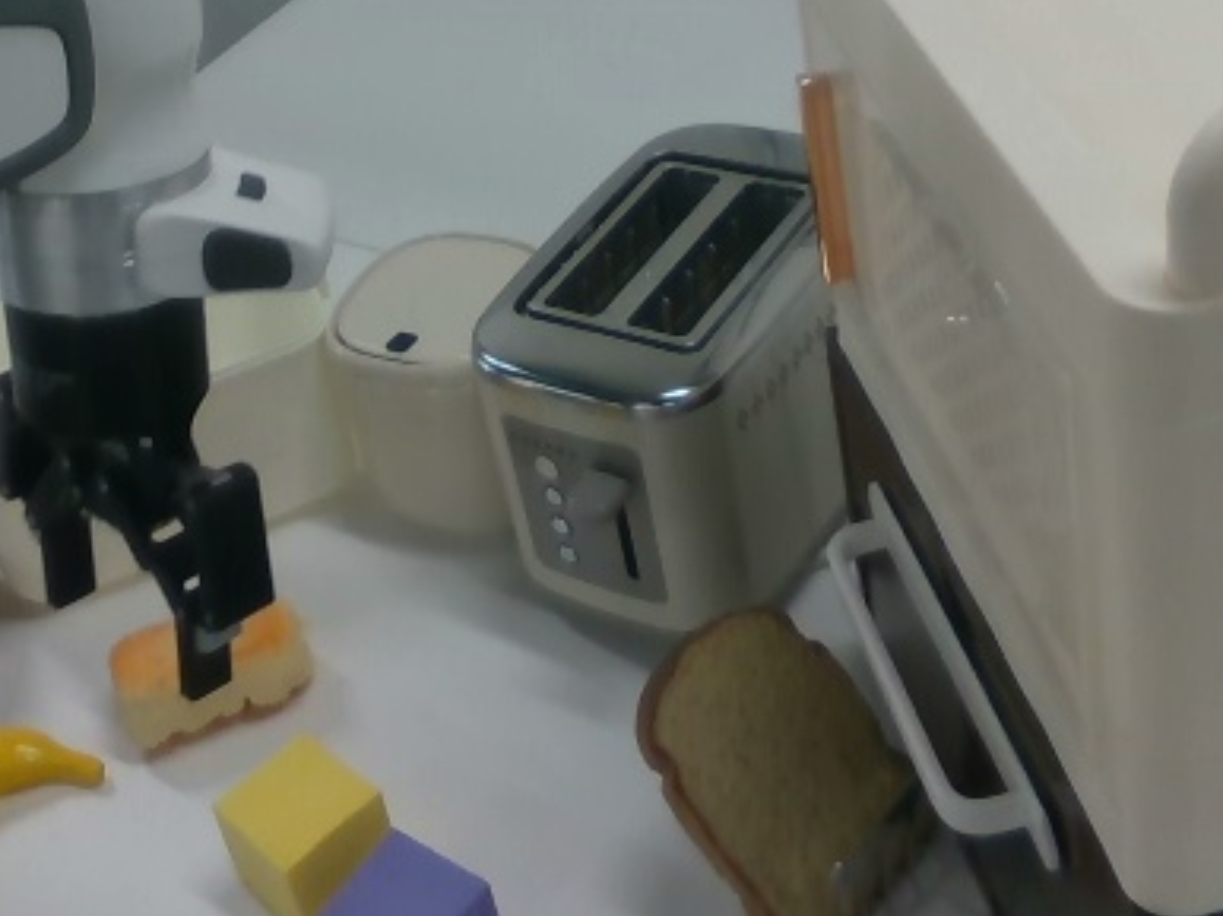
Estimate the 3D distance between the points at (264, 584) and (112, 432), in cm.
8.2
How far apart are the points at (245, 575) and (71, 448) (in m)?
0.09
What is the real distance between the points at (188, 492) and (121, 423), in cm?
3.6
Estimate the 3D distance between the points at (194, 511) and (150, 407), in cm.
4.2
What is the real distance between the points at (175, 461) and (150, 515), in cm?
2.4
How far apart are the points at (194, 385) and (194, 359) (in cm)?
1.0
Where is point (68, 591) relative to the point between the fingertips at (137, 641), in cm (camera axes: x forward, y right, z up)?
2.3, -3.3, 1.6
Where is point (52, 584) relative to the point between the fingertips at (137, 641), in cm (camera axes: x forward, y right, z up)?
1.7, -3.8, 2.0
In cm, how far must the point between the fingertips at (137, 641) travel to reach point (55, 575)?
4.7
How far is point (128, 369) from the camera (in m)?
0.70
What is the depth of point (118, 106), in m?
0.65
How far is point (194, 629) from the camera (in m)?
0.74
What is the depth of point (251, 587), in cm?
72.5
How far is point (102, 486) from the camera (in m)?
0.73
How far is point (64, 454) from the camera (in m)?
0.74
